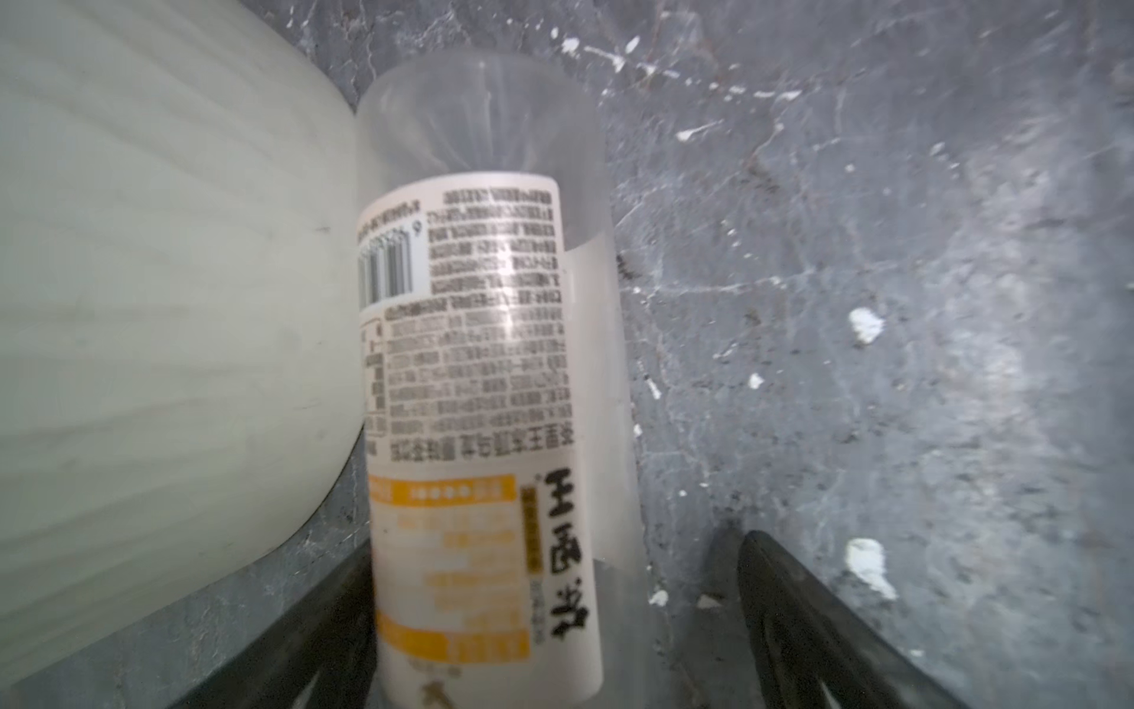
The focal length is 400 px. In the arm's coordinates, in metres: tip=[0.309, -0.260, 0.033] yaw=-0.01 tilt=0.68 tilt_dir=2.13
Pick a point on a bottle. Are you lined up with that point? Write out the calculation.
Bottle: pixel (505, 518)
Spot straight below the gripper: (563, 565)
Error right in the picture ≈ 0.005 m (measured parallel to the ground, though from here the point appears left of the landing spot)
Error up in the picture ≈ 0.021 m
Picture right, in the arm's axes = (cos(yaw), sin(yaw)) = (cos(-0.01), sin(-0.01)) = (1.000, -0.010)
Picture up, in the arm's axes = (-sin(yaw), cos(yaw)) = (0.010, 1.000)
Move = error right × picture right + error up × picture up = 0.005 × (1.000, -0.010) + 0.021 × (0.010, 1.000) = (0.005, 0.021) m
Target = tip + move = (0.309, -0.260) + (0.005, 0.021) = (0.314, -0.239) m
Distance to move = √(0.005² + 0.021²) = 0.022 m
Lined up (within 0.02 m)? 0.022 ≥ 0.02, so no
